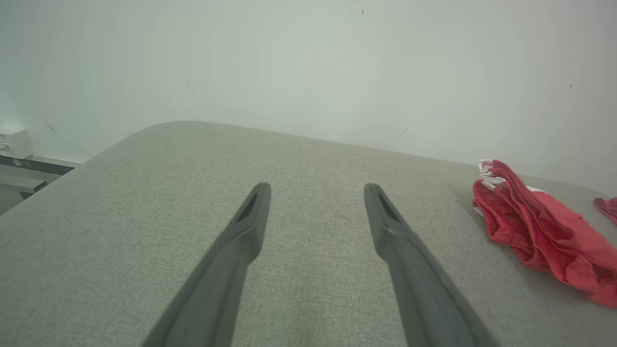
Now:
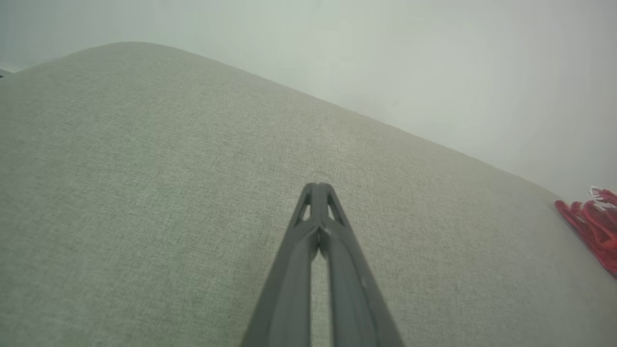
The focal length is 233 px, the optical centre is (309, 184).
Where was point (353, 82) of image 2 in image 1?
[359, 118]
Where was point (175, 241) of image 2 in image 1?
hidden
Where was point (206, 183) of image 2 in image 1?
hidden
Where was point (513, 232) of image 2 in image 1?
hidden
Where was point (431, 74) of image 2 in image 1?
[433, 97]
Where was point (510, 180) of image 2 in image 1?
[538, 186]
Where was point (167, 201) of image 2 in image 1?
hidden
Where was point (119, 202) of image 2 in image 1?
[170, 272]
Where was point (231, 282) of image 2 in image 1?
[270, 334]
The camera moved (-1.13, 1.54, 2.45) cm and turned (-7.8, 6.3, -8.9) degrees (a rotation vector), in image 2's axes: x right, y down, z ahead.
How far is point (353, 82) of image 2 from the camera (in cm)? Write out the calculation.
In image 1: (359, 118)
Lens distortion: small
With the camera's turn undone = (359, 118) rotated by (7.8, -6.3, 8.9) degrees = (347, 91)
Parallax in y = 91 - 82 = 9 px, too small to triangulate
Depth ≈ 59.2 cm
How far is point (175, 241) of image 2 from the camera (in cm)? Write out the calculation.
In image 1: hidden, so can't triangulate
Depth ≈ 15.8 cm
